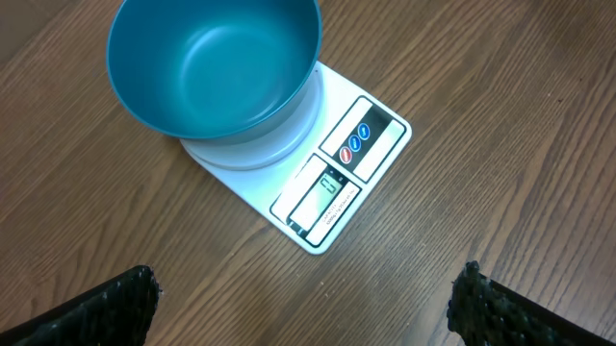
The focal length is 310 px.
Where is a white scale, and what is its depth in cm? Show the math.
Location: (304, 172)
Edge pixels: (247, 203), (347, 80)
Apparent size = √((347 − 247)² + (203 − 80)²) = 159 px
Real size ≈ 15.0 cm
Depth = focal length × real size / apparent size = 310 × 15.0 / 159 = 29.2 cm
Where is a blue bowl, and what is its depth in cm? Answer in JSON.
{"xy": [213, 59], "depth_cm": 29.5}
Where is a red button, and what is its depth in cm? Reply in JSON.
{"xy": [345, 152], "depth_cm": 28.8}
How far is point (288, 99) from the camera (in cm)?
21.2
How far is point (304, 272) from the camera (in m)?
0.283
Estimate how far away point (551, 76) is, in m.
0.308
